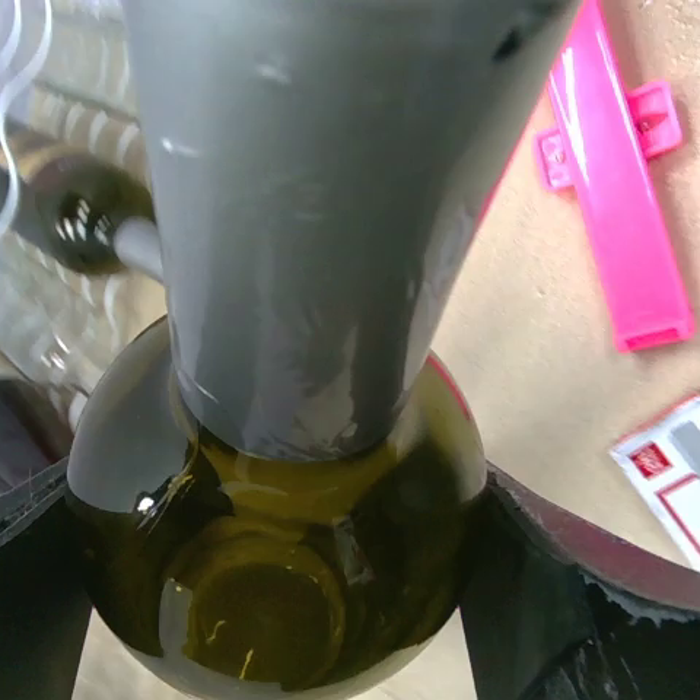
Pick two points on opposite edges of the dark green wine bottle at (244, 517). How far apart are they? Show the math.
Real span: about 6.7 cm
Edge pixels: (68, 493), (463, 547)
Span in pixels = sqrt((463 - 68)^2 + (547 - 493)^2) = 399 px
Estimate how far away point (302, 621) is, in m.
0.094
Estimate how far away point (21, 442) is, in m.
0.431
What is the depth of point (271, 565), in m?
0.093
